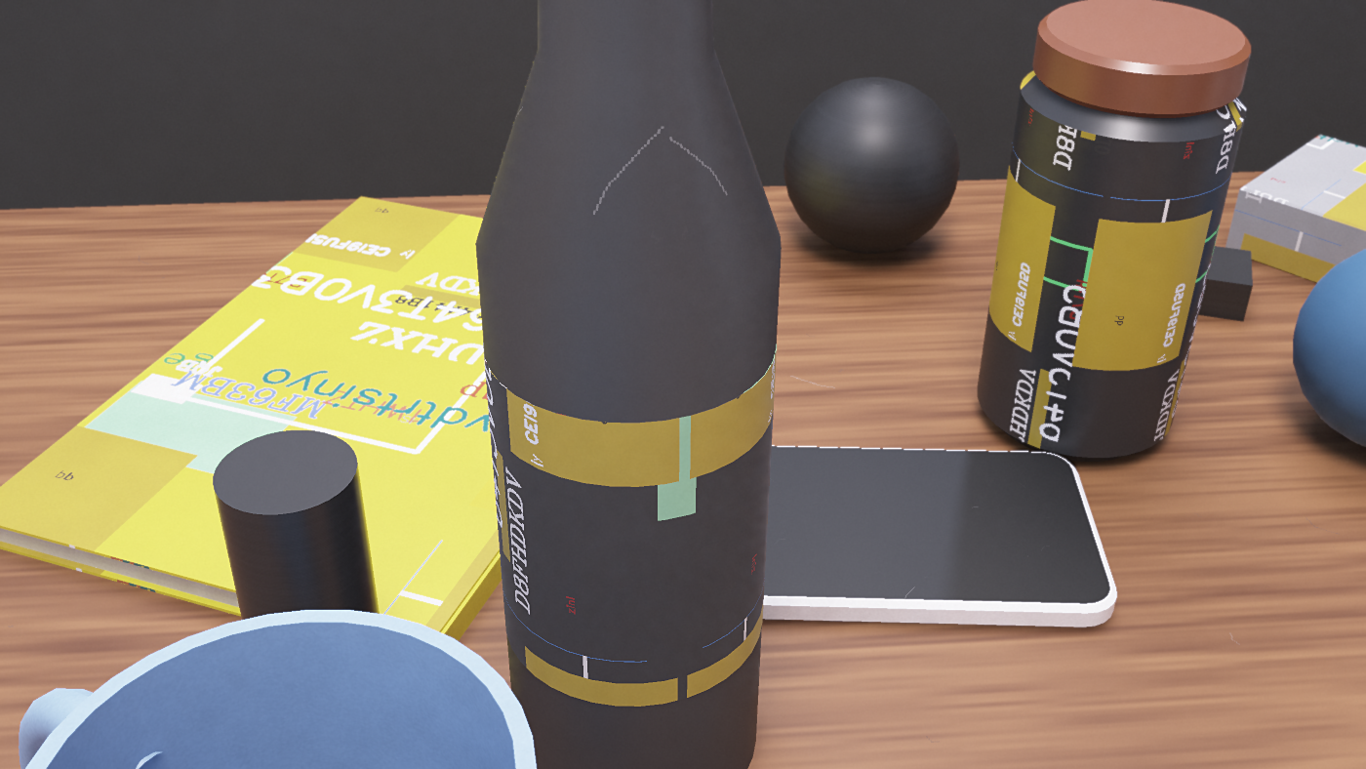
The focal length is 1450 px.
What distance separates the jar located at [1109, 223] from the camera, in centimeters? 40.5
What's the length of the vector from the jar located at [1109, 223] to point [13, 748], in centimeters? 31.8
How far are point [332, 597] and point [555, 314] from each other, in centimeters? 10.1
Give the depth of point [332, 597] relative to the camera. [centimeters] 32.2
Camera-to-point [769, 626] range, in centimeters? 39.3
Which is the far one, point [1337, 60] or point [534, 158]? point [1337, 60]
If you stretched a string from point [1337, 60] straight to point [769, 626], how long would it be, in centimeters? 72.4
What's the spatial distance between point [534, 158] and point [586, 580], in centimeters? 8.8
